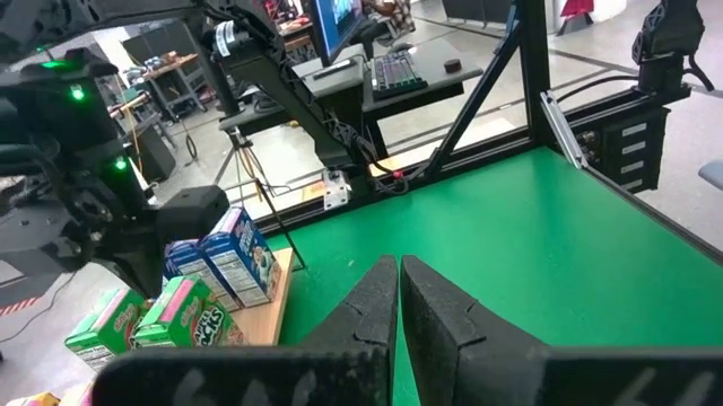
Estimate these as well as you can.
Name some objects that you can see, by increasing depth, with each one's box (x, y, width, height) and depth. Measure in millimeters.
1. green cereal box: [64, 288, 81, 83]; 377 mm
2. blue cereal box: [201, 208, 79, 99]; 463 mm
3. wooden board: [232, 248, 62, 97]; 477 mm
4. black electronics box: [577, 107, 93, 86]; 722 mm
5. black desk: [219, 39, 263, 120]; 1033 mm
6. black keyboard: [372, 51, 56, 49]; 1144 mm

